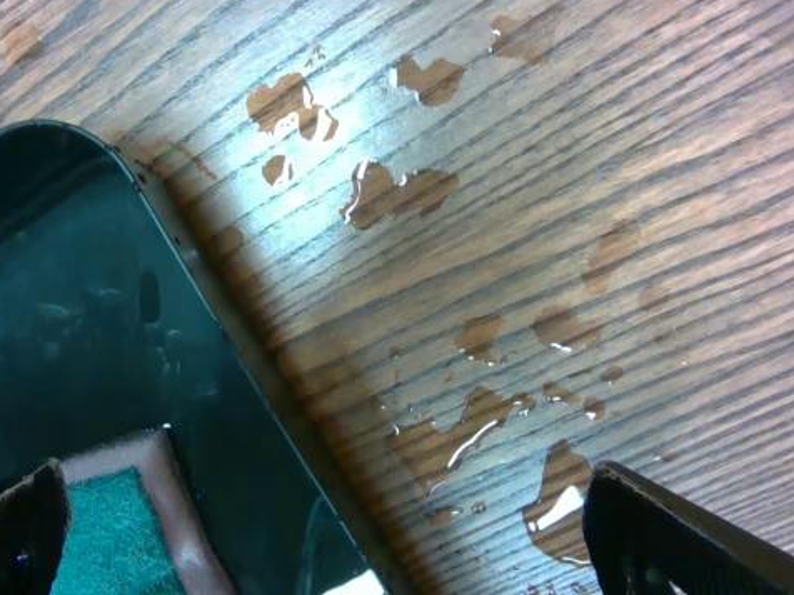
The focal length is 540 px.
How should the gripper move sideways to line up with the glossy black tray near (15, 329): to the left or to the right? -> left
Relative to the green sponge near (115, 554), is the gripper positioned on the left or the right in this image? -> right
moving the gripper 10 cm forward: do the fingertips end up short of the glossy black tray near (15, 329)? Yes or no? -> No.
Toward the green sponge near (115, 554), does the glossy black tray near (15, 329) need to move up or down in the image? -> down
